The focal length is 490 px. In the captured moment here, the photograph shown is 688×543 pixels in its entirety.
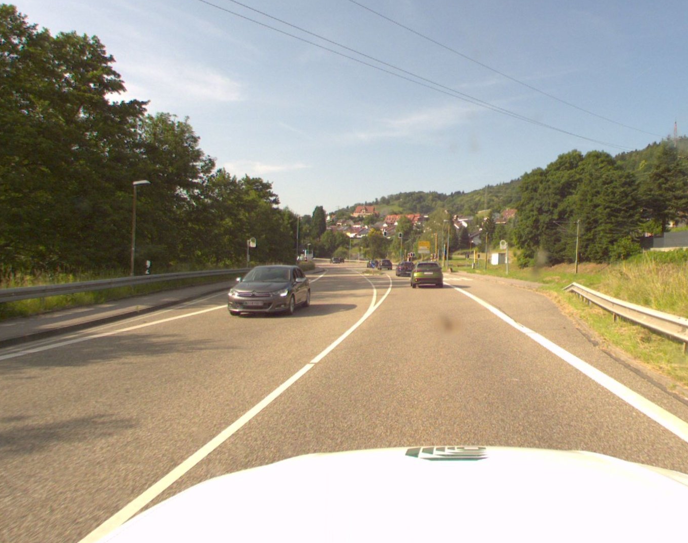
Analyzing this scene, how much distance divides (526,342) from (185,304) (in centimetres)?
1445

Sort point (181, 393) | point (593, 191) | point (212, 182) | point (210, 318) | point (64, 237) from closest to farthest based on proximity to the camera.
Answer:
point (181, 393)
point (210, 318)
point (64, 237)
point (212, 182)
point (593, 191)

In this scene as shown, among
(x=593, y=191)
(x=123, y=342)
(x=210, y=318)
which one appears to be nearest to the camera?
(x=123, y=342)

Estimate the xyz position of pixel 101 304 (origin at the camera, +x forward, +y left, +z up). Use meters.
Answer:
(17.36, 7.33, -1.01)

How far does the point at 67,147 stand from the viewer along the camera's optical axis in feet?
88.3

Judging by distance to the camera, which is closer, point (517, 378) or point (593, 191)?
point (517, 378)

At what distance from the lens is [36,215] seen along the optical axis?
2316 cm

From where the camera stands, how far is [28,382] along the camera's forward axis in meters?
7.34

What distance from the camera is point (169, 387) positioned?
6.65 meters

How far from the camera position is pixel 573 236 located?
70.1 m

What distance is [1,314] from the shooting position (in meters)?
13.0

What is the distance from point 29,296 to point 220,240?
82.7ft

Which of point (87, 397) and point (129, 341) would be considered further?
point (129, 341)

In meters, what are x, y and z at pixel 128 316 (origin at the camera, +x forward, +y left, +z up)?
(15.58, 5.89, -1.26)

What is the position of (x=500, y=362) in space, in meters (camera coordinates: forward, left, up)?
(7.17, -2.40, -1.36)

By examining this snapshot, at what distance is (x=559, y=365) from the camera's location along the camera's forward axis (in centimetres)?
665

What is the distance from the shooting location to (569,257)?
70.6 metres

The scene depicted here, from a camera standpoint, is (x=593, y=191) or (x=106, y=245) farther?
(x=593, y=191)

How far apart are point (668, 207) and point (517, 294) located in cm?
5424

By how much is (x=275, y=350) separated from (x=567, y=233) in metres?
72.0

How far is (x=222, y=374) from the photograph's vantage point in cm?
730

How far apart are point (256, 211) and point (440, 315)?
44.2 m

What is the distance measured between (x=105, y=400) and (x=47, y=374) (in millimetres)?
2167
